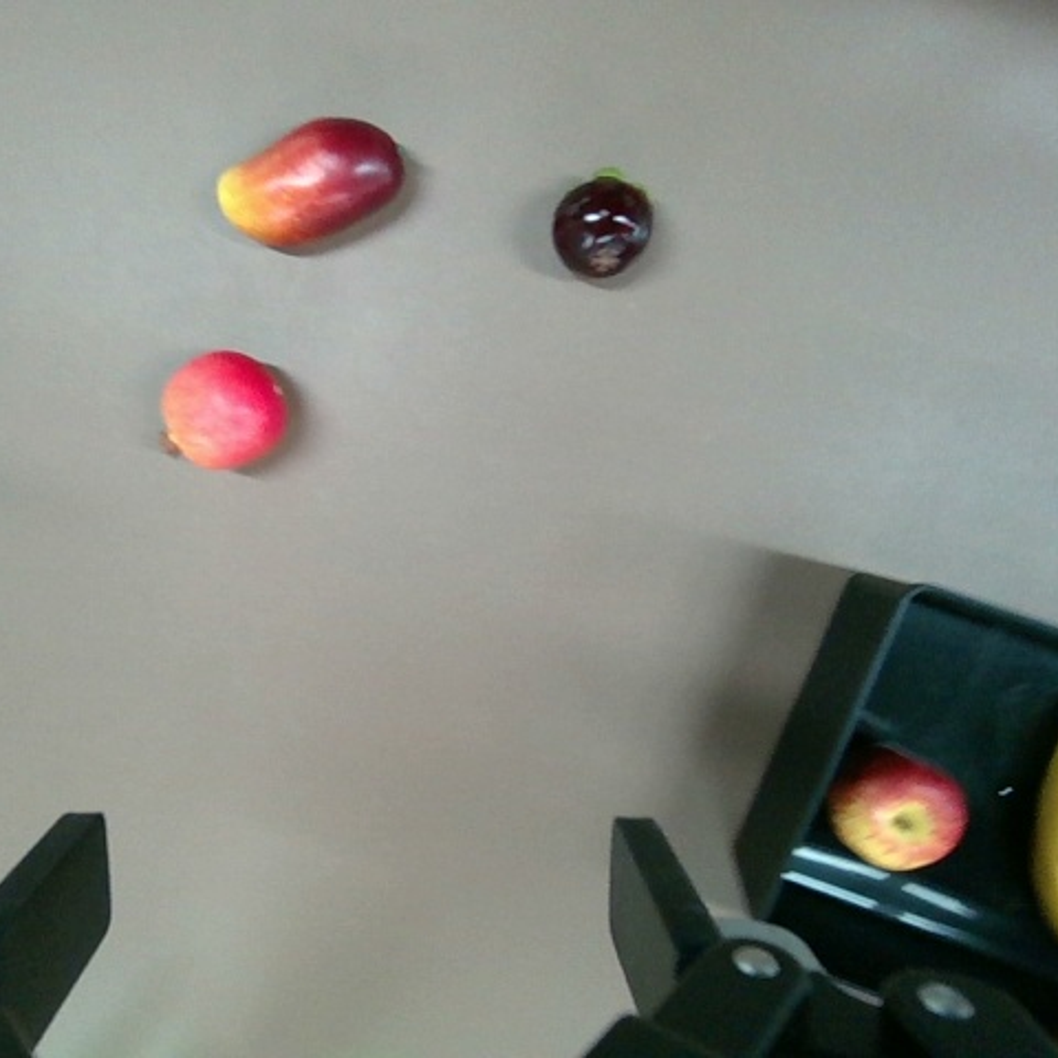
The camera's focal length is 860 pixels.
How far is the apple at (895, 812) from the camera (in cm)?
54.3
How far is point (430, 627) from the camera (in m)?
0.609
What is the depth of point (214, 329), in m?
0.604
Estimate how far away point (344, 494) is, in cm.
60.5
